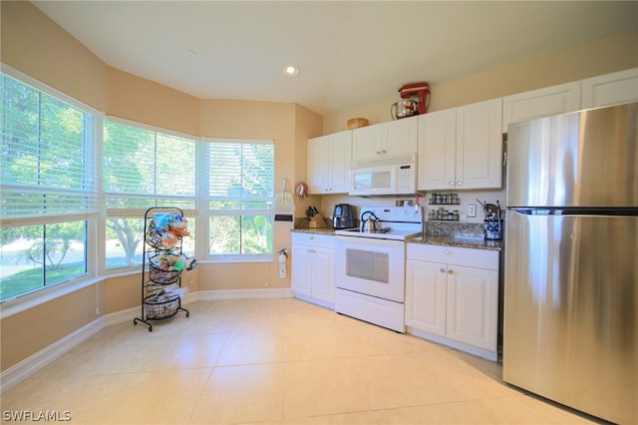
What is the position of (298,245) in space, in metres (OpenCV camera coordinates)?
(-0.28, 0.45, 3.14)

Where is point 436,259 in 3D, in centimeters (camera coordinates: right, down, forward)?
(105, 42, 209)

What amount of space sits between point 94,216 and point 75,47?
1.51 meters

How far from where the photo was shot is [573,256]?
1.37 metres

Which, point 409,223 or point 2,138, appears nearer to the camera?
point 2,138

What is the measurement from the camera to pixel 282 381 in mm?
1643

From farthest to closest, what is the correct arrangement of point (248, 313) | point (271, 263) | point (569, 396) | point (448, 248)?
point (271, 263)
point (248, 313)
point (448, 248)
point (569, 396)

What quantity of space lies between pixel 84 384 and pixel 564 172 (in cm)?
339

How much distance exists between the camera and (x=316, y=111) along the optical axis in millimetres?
3529

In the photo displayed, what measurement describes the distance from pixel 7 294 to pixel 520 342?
11.6 feet

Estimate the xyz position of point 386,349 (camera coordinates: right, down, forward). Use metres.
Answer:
(0.59, 1.19, 2.04)

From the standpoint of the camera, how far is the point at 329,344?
83.0 inches

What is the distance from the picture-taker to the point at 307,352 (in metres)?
1.98

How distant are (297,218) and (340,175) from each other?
0.87 m

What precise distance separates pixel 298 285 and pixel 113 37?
3.14 m

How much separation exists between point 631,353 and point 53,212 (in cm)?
399

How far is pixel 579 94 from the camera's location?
69.9 inches

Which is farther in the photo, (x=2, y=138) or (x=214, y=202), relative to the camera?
(x=214, y=202)

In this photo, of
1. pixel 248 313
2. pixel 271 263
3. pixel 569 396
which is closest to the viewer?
pixel 569 396

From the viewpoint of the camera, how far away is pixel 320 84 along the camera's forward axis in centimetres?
284

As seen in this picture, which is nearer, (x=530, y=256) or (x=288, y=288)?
(x=530, y=256)

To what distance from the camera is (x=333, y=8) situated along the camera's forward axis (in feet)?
6.02

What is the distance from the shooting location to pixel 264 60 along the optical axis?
2391 millimetres
